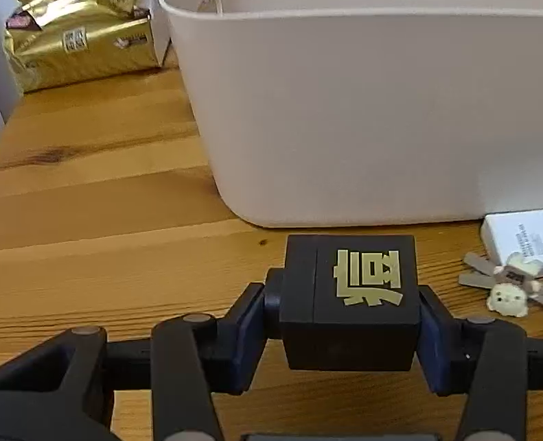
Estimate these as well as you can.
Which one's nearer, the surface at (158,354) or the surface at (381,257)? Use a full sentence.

Looking at the surface at (158,354) and the surface at (381,257), the camera sits closer to the surface at (158,354).

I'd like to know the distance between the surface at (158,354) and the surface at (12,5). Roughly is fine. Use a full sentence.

Going straight from the surface at (158,354) to the surface at (12,5) covers 62 cm.

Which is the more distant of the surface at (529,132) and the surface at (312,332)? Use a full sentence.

Depth comparison of the surface at (529,132) and the surface at (312,332): the farther is the surface at (529,132).

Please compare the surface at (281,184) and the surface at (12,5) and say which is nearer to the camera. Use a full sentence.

The nearer to the camera, of the surface at (281,184) and the surface at (12,5), is the surface at (281,184).

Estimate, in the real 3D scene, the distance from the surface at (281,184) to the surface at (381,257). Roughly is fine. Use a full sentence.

The actual distance between the surface at (281,184) and the surface at (381,257) is close to 9 cm.

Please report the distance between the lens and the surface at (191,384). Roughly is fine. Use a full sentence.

The camera is separated from the surface at (191,384) by 8 cm.

